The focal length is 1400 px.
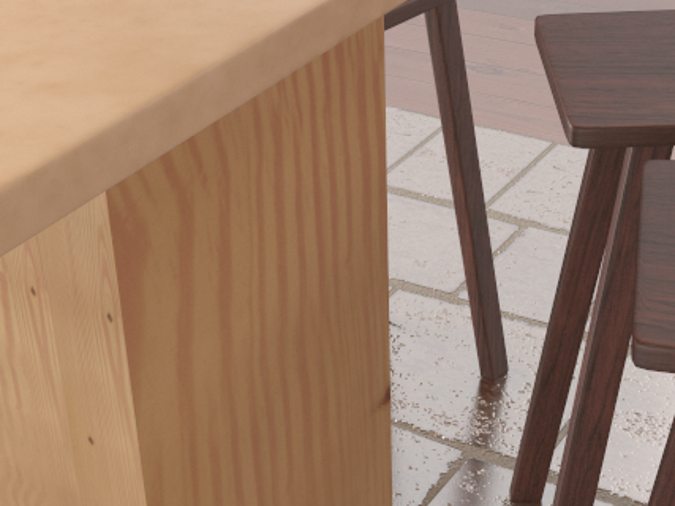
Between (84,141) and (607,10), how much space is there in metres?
3.88

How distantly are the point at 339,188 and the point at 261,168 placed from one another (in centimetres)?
19

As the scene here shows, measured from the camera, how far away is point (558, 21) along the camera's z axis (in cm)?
202

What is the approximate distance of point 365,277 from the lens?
1879mm

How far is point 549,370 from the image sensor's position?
226cm

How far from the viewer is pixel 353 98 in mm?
1733

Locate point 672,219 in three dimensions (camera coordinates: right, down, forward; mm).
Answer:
(353, -36, 1504)

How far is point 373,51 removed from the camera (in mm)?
1749

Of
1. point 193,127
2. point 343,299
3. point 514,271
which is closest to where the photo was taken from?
point 193,127

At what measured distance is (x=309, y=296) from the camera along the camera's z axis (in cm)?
176

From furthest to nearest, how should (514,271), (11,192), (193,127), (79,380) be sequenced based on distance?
(514,271) > (79,380) > (193,127) > (11,192)

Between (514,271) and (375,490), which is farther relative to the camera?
(514,271)

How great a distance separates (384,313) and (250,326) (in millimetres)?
345

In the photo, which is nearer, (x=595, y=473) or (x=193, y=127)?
(x=193, y=127)

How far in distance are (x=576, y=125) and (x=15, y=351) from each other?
2.36 feet

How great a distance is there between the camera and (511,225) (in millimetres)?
3270

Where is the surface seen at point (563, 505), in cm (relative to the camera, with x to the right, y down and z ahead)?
(33, 37, 205)

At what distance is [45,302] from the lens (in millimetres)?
1489

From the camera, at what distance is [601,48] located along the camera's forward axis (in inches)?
75.8

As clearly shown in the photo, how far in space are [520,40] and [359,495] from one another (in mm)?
2501

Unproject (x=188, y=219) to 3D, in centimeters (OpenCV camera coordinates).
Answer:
(-16, -4, 149)

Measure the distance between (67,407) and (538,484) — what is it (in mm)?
1084

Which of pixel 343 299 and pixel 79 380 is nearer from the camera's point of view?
pixel 79 380
